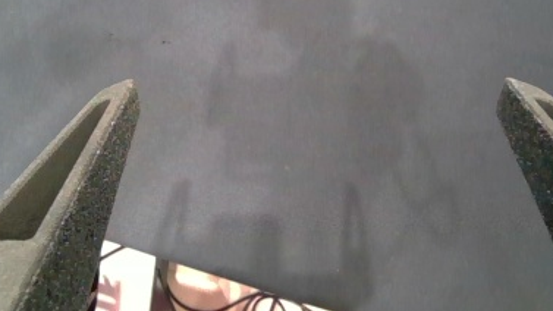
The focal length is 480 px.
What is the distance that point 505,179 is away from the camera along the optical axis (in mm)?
305

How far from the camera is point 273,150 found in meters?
0.293

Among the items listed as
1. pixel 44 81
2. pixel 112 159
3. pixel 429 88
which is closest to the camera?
pixel 112 159

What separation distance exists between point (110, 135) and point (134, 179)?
186mm

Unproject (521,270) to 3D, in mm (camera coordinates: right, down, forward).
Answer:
(152, 71, 301)

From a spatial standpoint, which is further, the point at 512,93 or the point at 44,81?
the point at 44,81

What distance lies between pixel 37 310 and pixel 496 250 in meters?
0.287

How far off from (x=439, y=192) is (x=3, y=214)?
0.264 m

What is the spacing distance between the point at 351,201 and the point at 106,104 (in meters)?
0.207

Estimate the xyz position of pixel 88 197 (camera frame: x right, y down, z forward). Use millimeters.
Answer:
(-37, 8, 94)

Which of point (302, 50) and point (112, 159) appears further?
point (302, 50)

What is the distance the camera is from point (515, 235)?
30.3 cm

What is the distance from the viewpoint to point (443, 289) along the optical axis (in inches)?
11.65

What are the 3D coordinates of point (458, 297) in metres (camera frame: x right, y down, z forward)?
(0.110, 0.085, 0.296)

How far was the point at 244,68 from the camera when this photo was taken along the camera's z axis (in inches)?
11.62

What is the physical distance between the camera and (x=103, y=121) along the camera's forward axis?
106mm

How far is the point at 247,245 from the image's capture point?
28.7 centimetres

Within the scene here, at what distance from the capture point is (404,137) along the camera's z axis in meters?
0.301

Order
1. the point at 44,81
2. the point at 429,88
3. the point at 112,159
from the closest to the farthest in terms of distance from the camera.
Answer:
the point at 112,159 < the point at 44,81 < the point at 429,88

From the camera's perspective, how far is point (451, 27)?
310 mm

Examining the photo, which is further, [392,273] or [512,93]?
[392,273]

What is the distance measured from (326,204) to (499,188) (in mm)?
112

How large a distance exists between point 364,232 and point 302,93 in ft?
0.306
